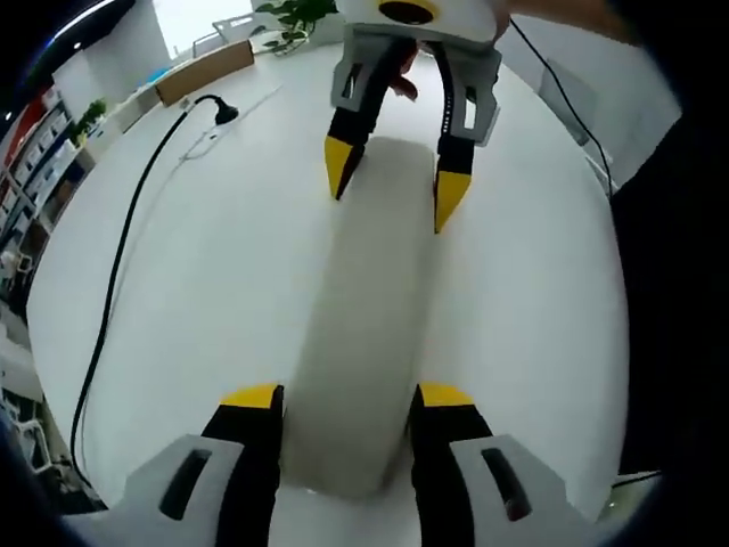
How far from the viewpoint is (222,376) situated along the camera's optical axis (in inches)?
4.77

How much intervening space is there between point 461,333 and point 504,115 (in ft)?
1.170

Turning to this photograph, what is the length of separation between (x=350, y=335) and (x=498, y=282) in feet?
0.359

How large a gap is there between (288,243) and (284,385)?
0.093 meters

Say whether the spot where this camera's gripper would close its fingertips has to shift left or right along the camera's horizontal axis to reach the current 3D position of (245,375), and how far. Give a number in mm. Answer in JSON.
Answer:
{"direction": "left", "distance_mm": 63}

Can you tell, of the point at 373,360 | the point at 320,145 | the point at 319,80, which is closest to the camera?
the point at 373,360

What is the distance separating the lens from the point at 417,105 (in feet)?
0.838

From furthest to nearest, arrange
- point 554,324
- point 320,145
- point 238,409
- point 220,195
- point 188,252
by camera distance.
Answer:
point 320,145 > point 220,195 > point 188,252 > point 554,324 > point 238,409

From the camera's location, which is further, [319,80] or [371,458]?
[319,80]

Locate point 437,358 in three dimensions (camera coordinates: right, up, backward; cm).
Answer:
(4.6, -4.7, -12.5)

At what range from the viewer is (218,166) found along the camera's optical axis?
208 millimetres

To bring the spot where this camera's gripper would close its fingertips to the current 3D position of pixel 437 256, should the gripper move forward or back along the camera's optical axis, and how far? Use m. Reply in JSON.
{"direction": "forward", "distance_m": 0.028}

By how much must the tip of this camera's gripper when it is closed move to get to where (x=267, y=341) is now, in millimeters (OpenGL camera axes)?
(-50, 11, -7)

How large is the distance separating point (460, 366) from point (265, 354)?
113 mm

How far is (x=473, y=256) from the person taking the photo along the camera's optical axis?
0.501ft

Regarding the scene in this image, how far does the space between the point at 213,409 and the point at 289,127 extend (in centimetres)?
28.1

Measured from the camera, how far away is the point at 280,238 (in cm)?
16.2

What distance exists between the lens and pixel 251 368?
124 millimetres

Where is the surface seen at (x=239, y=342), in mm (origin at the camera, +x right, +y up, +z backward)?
(-72, -41, -131)

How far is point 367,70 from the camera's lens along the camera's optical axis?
0.109 m

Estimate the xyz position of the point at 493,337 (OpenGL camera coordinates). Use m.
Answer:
(0.085, -0.039, -0.128)

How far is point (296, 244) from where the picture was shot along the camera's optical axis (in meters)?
0.160

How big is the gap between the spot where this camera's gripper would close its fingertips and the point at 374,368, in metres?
0.029

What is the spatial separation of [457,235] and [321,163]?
0.130m

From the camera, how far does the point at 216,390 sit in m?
0.117

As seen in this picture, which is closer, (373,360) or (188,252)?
(373,360)
